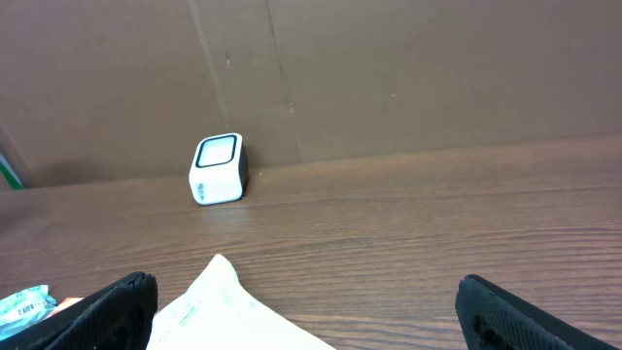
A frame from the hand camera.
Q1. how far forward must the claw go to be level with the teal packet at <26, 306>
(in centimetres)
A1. 19.0 centimetres.

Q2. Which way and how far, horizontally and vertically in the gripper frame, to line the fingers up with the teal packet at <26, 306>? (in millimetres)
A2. Left: 326 millimetres, then down: 218 millimetres.

